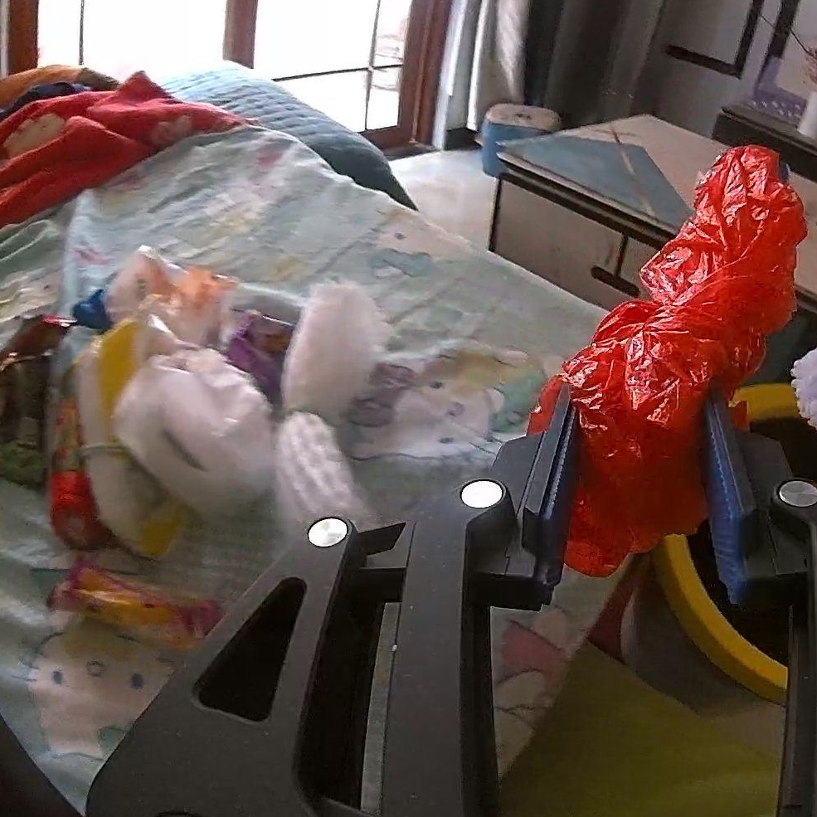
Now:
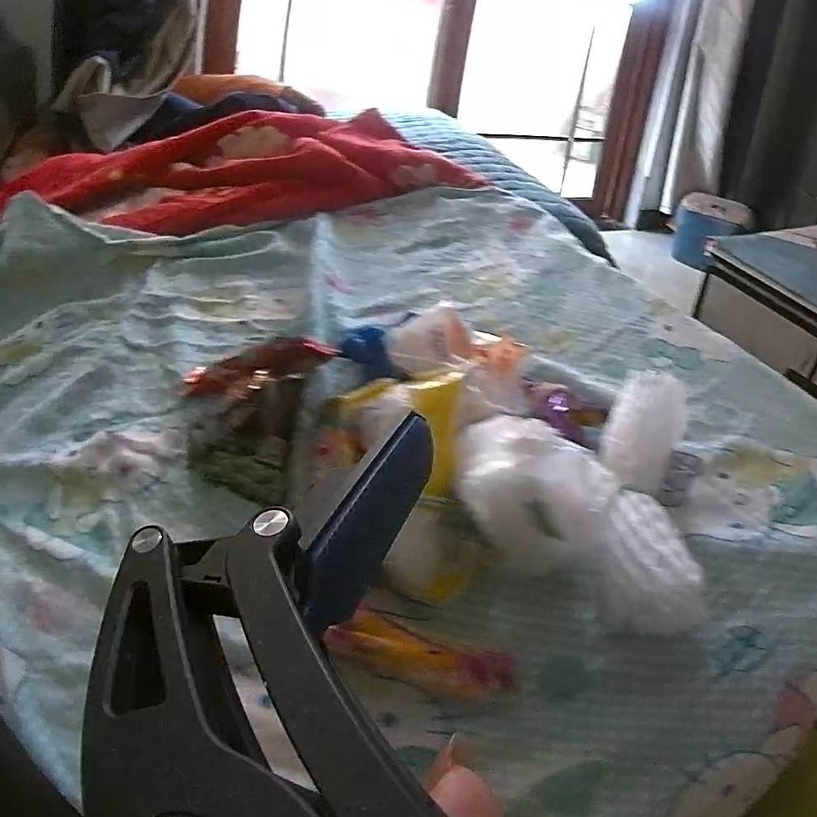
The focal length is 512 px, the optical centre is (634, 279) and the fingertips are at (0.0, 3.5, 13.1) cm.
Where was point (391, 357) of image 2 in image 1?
[109, 314]
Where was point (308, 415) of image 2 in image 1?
[55, 390]
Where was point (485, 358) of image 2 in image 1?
[183, 297]
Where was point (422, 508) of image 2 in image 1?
[108, 456]
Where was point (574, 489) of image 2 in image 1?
[199, 414]
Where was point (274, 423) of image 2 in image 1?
[25, 404]
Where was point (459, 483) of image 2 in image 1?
[115, 425]
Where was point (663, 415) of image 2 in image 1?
[338, 326]
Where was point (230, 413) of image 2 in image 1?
out of view
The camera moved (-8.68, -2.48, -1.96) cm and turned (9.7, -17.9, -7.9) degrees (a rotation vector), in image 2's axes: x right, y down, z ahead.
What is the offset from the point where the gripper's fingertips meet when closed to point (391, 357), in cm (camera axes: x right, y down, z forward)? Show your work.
Match in image 1: (109, 314)
Lens distortion: too large to triangulate
Depth by eye ≈ 25.6 cm
Right of the camera ≈ -13.4 cm
Down from the camera ≈ 4.2 cm
Offset = (right, down, depth) - fingertips = (-13.4, 4.2, 25.6) - (0.0, 3.5, 13.1) = (-13.4, 0.7, 12.5) cm
Between the fingers? no
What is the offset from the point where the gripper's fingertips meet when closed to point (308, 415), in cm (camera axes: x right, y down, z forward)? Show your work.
Match in image 1: (55, 390)
Lens distortion: too large to triangulate
Depth by eye ≈ 21.7 cm
Right of the camera ≈ -16.8 cm
Down from the camera ≈ 6.9 cm
Offset = (right, down, depth) - fingertips = (-16.8, 6.9, 21.7) - (0.0, 3.5, 13.1) = (-16.8, 3.4, 8.6) cm
Between the fingers? no
